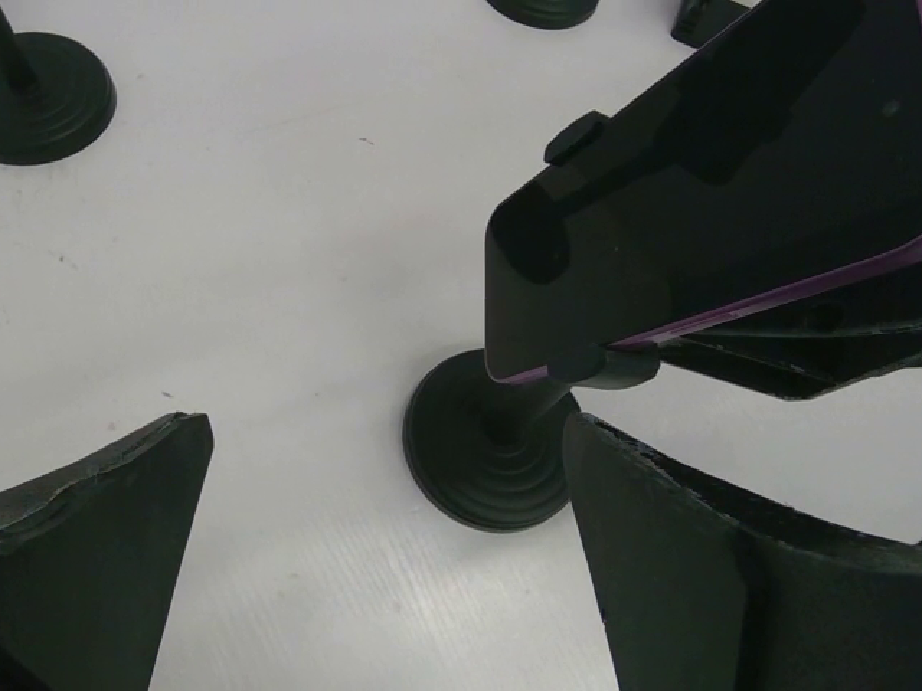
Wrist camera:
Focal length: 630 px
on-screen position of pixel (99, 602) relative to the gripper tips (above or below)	below
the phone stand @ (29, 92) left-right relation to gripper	left
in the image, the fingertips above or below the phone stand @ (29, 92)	below
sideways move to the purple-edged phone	right by 7.7 centimeters
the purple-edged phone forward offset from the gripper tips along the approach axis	2.1 centimeters
